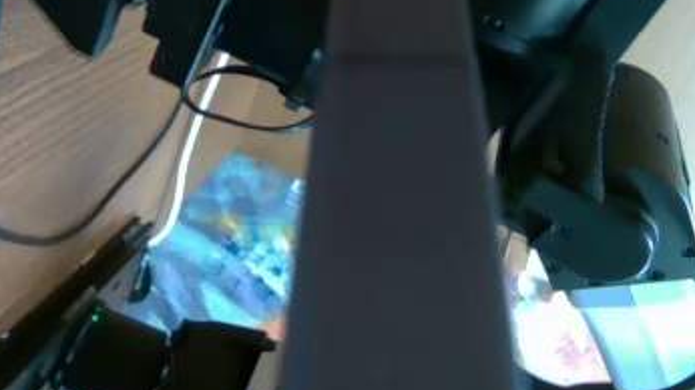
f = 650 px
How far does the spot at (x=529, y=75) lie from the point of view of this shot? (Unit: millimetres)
227 millimetres

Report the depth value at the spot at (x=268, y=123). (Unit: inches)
39.7 inches

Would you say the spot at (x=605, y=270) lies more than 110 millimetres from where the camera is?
yes

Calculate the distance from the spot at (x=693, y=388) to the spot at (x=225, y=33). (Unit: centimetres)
25.1 centimetres

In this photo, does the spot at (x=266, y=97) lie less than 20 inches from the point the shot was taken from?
no

